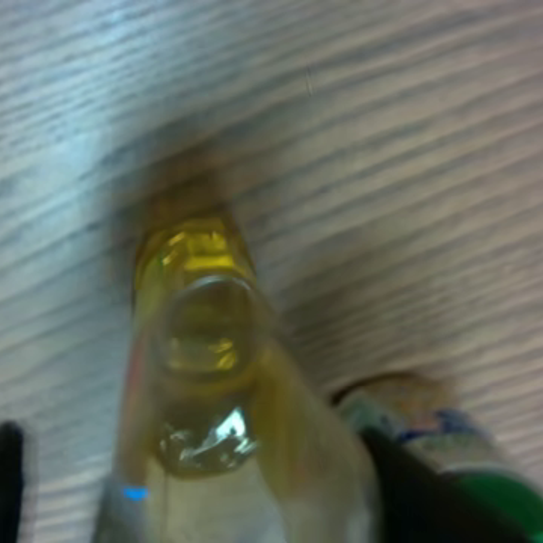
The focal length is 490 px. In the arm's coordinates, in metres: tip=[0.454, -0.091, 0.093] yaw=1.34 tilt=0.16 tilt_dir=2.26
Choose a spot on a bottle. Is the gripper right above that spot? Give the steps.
Bottle: at (400, 404)
Where the gripper would land: (180, 283)
Error right in the picture ~ 0.082 m
Error up in the picture ~ -0.041 m
Picture right, in the arm's axes = (cos(yaw), sin(yaw)) = (cos(1.34), sin(1.34)) = (0.229, 0.973)
Picture up, in the arm's axes = (-sin(yaw), cos(yaw)) = (-0.973, 0.229)
Move = error right * picture right + error up * picture up = 0.082 * (0.229, 0.973) + (-0.041) * (-0.973, 0.229) = (0.059, 0.070) m
Target = tip + move = (0.454, -0.091) + (0.059, 0.070) = (0.513, -0.021) m
Length of the move = sqrt(0.059**2 + 0.070**2) = 0.092 m
Lined up (within 0.02 m)? 0.092 >= 0.02, so no
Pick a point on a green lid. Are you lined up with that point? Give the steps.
Green lid: at (498, 490)
Where the gripper would land: (180, 283)
Error right in the picture ~ 0.091 m
Error up in the picture ~ -0.043 m
Picture right, in the arm's axes = (cos(yaw), sin(yaw)) = (cos(1.34), sin(1.34)) = (0.229, 0.973)
Picture up, in the arm's axes = (-sin(yaw), cos(yaw)) = (-0.973, 0.229)
Move = error right * picture right + error up * picture up = 0.091 * (0.229, 0.973) + (-0.043) * (-0.973, 0.229) = (0.063, 0.079) m
Target = tip + move = (0.454, -0.091) + (0.063, 0.079) = (0.517, -0.012) m
Length of the move = sqrt(0.063**2 + 0.079**2) = 0.101 m
Lined up (within 0.02 m)? 0.101 >= 0.02, so no
